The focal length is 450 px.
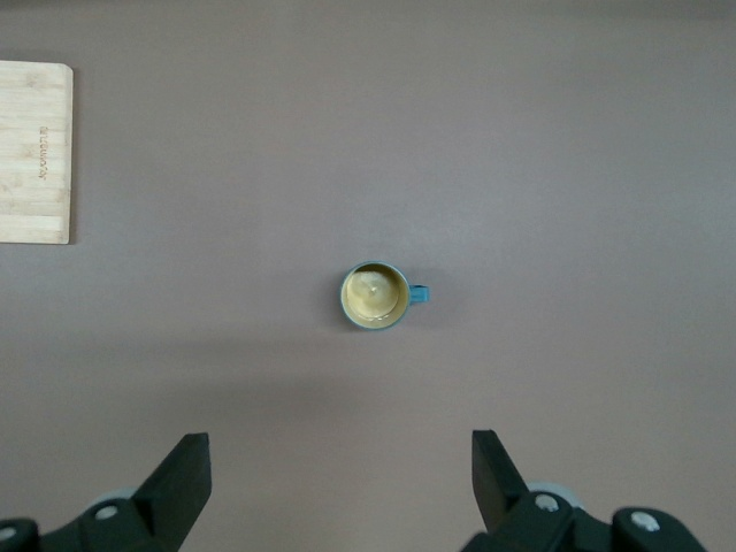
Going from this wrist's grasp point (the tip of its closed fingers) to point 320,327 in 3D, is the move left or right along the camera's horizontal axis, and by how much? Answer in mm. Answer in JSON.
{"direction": "left", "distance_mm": 59}

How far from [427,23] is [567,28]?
195 millimetres

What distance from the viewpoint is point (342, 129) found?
0.61 metres

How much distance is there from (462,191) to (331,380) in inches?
12.51

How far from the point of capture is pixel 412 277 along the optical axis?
61.6 centimetres

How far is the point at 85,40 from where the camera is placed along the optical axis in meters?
0.60

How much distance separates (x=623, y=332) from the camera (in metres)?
0.62

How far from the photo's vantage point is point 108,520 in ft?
0.33

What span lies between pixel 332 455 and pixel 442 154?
445 millimetres

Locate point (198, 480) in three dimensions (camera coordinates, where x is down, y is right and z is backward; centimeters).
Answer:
(6.5, -5.5, -14.1)

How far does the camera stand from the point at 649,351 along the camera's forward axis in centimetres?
62.3

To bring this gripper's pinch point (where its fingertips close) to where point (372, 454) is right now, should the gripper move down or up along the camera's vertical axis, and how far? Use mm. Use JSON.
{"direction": "down", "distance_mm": 188}

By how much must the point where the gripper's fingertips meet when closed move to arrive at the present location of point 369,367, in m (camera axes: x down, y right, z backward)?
(0.065, 0.009, -0.454)

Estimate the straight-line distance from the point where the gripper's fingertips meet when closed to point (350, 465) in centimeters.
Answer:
50.0

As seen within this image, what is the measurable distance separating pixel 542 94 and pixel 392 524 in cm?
63.7

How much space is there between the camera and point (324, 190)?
612 millimetres

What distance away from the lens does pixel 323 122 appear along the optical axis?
609 mm

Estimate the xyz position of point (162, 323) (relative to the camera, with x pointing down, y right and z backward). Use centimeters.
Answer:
(6.4, -28.8, -61.3)

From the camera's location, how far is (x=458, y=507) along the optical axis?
0.62m

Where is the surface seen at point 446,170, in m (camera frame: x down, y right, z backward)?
(-0.148, 0.104, -0.613)

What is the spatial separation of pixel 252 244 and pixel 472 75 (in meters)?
0.38

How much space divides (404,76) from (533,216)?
10.34 inches
